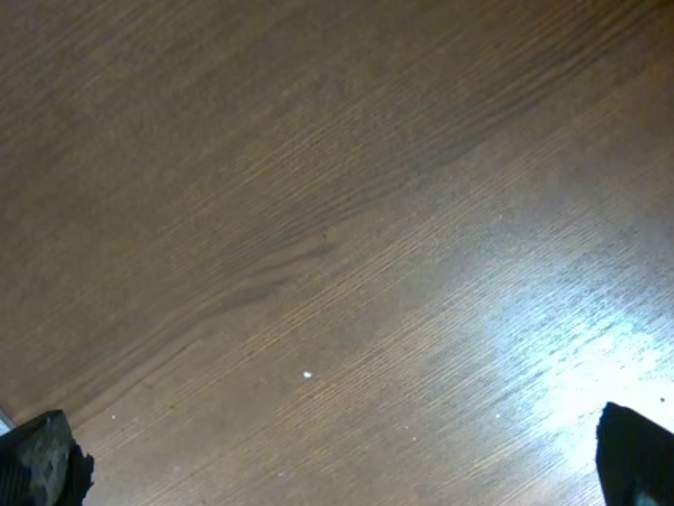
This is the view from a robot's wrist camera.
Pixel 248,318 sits 13 in from the camera.
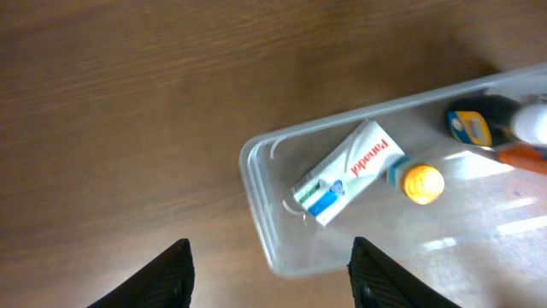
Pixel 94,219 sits 14 in from the camera.
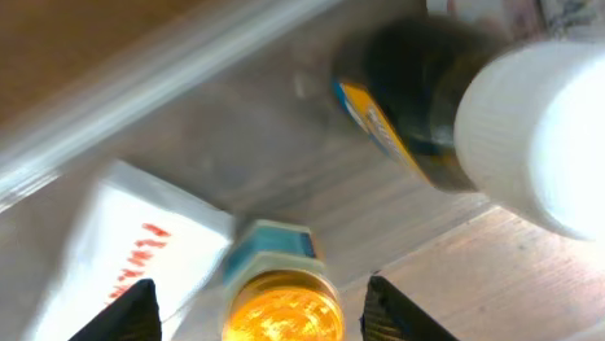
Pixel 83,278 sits 6 in from the camera.
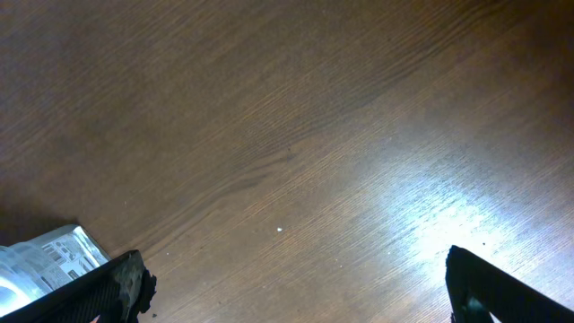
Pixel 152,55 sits 12 in from the camera.
